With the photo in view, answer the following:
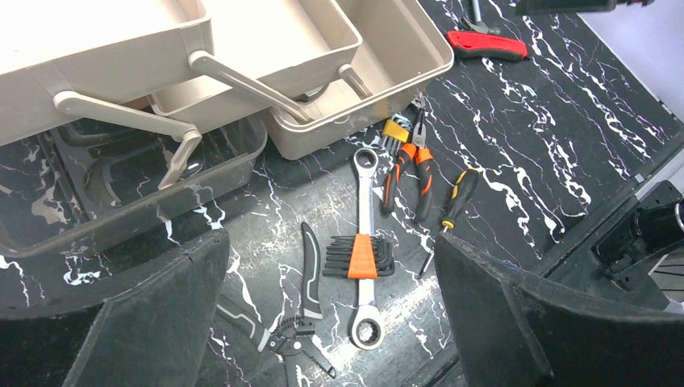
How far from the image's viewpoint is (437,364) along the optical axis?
378 millimetres

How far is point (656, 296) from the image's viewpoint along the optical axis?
1.517 feet

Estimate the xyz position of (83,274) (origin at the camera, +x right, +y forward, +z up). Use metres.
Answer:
(-0.247, 0.338, -0.076)

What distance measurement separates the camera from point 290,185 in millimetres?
411

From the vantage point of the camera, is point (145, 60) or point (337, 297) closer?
point (145, 60)

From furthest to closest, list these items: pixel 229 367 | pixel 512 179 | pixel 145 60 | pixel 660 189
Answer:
1. pixel 660 189
2. pixel 512 179
3. pixel 229 367
4. pixel 145 60

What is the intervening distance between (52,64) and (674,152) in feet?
2.594

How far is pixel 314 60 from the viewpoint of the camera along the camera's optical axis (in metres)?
0.272

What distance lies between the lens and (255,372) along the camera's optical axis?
0.341 m

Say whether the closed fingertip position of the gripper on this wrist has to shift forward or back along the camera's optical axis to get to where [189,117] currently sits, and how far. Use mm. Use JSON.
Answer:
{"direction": "forward", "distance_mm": 94}

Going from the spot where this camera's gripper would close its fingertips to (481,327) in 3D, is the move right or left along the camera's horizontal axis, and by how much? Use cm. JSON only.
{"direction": "right", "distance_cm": 4.5}

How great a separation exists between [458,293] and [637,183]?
0.580 m

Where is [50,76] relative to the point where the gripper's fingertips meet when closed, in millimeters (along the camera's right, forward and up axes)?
(-134, 15, 75)

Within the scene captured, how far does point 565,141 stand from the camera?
52.0 cm

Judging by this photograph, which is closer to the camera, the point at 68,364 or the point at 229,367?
the point at 68,364

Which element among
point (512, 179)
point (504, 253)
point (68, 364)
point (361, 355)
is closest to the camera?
point (68, 364)

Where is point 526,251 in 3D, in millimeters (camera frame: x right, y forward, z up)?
(245, 446, -70)

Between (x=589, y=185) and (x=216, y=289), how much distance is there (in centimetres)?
55.6

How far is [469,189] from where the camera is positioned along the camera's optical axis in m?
0.454

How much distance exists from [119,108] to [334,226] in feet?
0.837

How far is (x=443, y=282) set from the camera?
13.8 centimetres

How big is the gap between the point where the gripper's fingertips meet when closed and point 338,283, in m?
0.249

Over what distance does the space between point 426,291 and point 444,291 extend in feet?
0.925

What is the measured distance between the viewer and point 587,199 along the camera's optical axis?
19.41 inches

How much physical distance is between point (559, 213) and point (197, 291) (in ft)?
1.655

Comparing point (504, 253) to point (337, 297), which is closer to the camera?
point (337, 297)

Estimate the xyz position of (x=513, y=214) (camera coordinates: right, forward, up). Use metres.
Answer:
(0.235, 0.459, -0.024)
